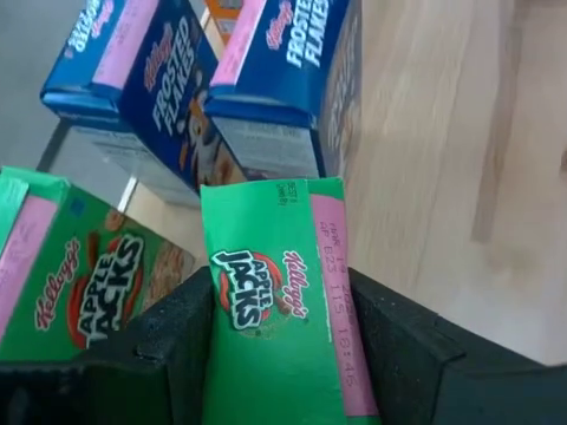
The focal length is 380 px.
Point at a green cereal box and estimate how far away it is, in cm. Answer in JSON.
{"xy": [288, 372], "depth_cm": 8.1}
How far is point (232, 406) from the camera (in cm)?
8.0
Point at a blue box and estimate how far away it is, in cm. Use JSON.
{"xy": [125, 87], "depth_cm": 14.9}
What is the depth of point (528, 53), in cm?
28.0
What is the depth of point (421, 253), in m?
0.213
